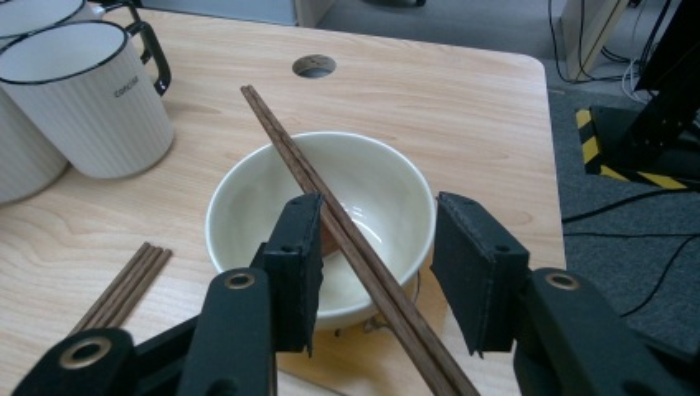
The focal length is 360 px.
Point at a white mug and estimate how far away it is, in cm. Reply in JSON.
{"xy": [73, 76], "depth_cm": 22.8}
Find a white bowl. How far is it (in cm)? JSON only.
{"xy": [377, 185], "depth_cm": 23.4}
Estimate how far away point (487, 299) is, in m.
0.073
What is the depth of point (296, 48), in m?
0.430
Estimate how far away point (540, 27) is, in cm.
160.9
